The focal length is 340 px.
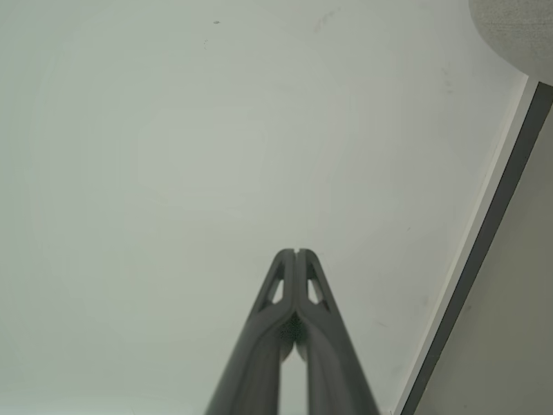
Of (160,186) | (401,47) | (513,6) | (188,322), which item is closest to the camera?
(513,6)

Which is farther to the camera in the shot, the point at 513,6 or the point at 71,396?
the point at 71,396

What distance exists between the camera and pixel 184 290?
30.12 inches

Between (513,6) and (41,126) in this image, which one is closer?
(513,6)

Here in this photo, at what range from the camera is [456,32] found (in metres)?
0.536

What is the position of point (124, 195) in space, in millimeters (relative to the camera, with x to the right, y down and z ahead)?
(-288, -22, 665)

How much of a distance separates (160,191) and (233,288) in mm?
266

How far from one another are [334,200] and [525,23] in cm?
44.1

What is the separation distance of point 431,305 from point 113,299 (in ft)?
2.461

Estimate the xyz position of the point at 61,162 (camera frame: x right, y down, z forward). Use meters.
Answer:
(-0.386, -0.080, 0.636)

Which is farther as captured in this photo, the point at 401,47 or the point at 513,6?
the point at 401,47

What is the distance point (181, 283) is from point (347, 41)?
577mm

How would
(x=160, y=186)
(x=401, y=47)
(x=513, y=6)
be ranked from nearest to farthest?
(x=513, y=6) → (x=401, y=47) → (x=160, y=186)

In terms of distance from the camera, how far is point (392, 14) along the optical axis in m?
0.528

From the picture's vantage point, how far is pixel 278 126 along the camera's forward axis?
60.4 cm

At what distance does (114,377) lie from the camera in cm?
89.3

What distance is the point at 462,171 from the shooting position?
0.635m

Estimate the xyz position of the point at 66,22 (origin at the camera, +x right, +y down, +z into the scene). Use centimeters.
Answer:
(-31.4, -27.6, 54.1)

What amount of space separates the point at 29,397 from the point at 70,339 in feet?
0.981

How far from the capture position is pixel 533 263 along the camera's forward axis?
1.927 ft

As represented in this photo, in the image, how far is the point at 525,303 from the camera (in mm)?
598

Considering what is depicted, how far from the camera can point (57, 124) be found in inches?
23.89

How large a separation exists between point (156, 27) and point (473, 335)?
34.49 inches
